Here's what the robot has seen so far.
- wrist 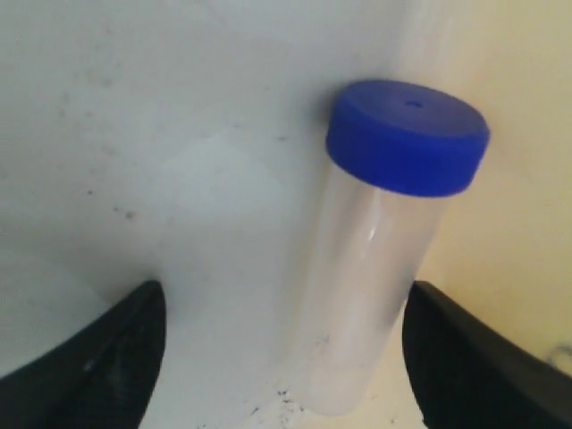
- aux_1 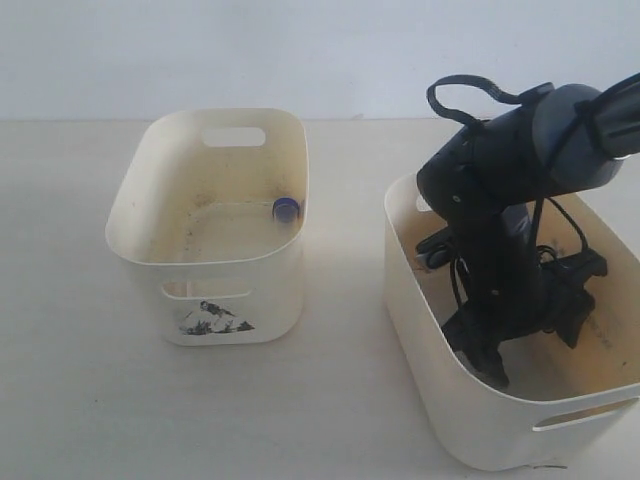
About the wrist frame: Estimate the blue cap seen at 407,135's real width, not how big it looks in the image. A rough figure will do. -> 32 millimeters
